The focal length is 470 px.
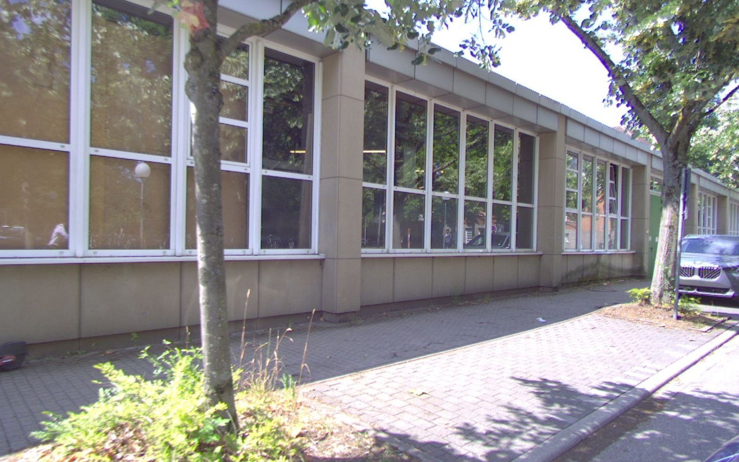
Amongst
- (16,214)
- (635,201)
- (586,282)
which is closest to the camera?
(16,214)

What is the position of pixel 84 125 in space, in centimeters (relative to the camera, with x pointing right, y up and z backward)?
(-329, 117, -519)

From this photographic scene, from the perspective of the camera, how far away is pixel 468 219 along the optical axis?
39.7ft

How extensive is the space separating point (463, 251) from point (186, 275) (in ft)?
20.9

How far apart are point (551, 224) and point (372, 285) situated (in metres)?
7.25

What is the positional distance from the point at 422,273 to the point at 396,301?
850 mm

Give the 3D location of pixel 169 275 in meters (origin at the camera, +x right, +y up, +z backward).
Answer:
(-2.53, -0.54, -5.75)

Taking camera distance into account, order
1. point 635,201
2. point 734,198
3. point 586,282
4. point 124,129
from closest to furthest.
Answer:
point 124,129 → point 586,282 → point 635,201 → point 734,198

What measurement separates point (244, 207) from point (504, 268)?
7.08m

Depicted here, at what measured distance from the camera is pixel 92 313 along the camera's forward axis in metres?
5.09

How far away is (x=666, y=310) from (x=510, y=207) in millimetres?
4137

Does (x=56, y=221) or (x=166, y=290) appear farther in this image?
(x=166, y=290)

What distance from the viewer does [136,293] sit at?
5.39m

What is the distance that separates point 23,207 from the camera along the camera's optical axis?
193 inches

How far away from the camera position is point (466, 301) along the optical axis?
10.4 m

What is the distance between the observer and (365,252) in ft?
27.0

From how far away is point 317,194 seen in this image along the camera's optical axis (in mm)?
7649

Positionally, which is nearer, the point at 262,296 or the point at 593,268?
the point at 262,296

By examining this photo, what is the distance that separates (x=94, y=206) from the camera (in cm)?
524

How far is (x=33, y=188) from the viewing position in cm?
489

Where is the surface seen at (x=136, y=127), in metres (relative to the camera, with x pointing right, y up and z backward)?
(-2.92, 1.24, -5.68)

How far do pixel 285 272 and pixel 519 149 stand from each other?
773 cm

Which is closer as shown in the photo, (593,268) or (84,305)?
(84,305)
